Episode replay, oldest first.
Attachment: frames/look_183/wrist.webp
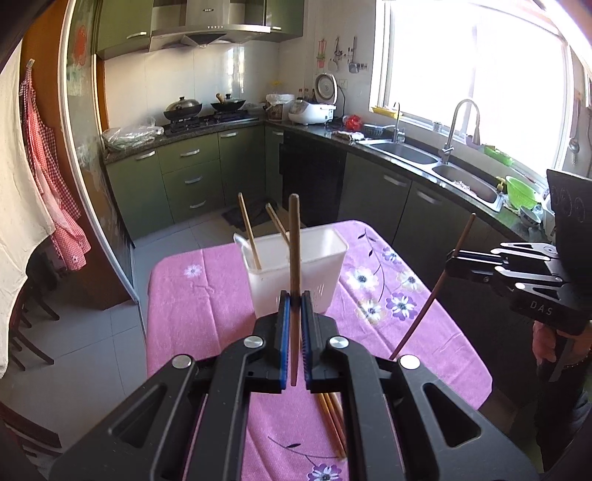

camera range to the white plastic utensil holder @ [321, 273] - 32.3 cm
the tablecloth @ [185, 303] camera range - 41.0 cm
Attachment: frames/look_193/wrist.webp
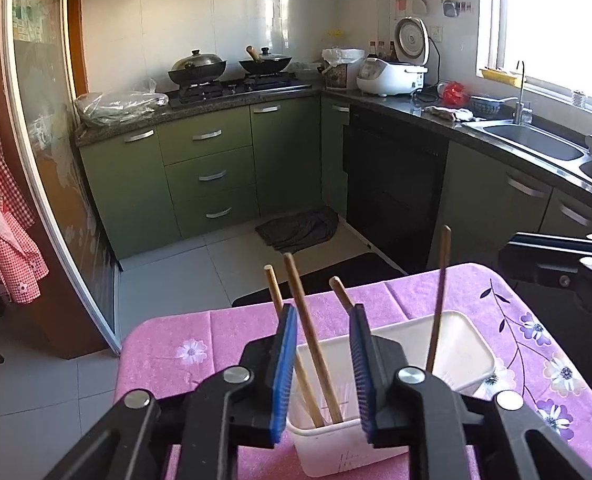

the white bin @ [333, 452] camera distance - 19.3 cm
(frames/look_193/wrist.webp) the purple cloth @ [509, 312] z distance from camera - 39.7 cm
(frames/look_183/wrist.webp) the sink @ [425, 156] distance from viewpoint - 110.7 cm
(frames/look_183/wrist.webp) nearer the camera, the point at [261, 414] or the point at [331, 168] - the point at [261, 414]
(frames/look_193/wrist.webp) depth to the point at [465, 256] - 104.9 cm
